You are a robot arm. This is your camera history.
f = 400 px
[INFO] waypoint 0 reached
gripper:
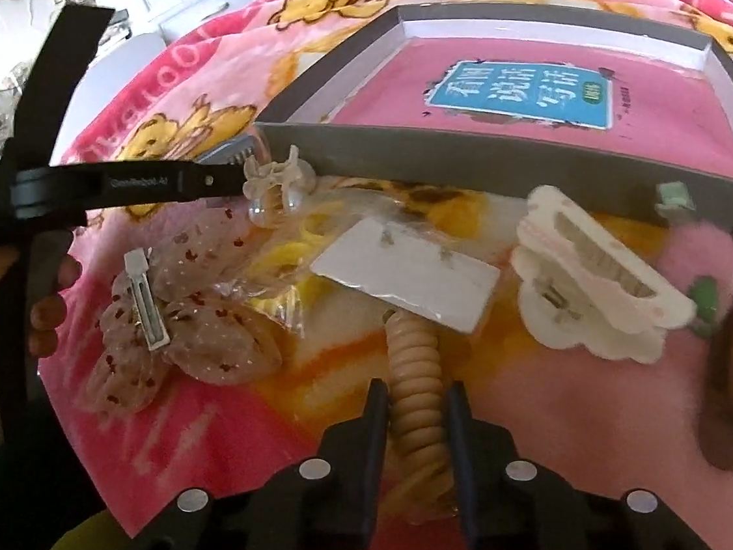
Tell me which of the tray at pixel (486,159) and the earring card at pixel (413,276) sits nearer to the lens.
The earring card
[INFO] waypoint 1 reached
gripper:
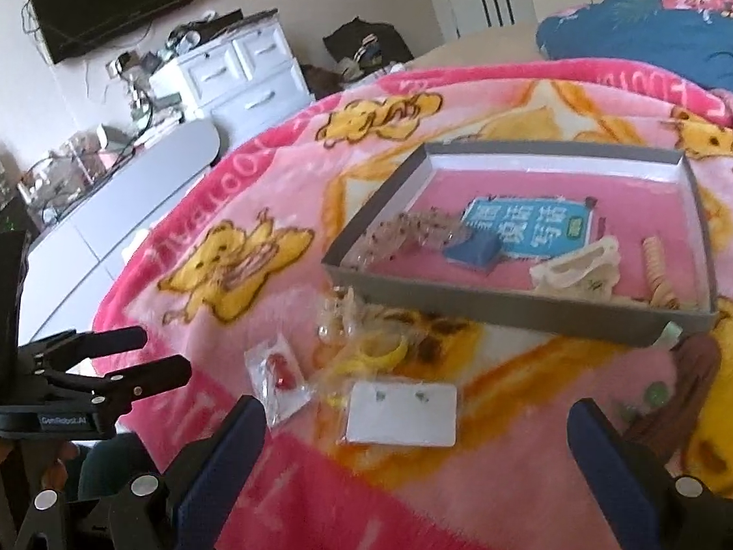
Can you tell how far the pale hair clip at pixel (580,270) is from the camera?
0.263 m
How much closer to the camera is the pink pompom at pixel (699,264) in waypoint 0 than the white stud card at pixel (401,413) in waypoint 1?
0.116 m
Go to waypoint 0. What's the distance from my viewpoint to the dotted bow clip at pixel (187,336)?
0.137 m
